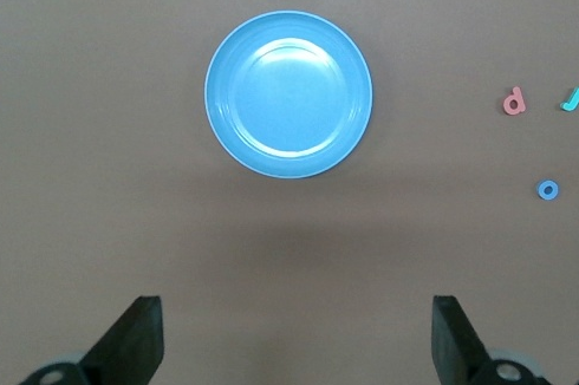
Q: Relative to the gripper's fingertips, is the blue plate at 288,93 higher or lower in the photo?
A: higher
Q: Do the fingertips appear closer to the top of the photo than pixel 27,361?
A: yes
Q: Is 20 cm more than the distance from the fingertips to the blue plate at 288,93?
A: no
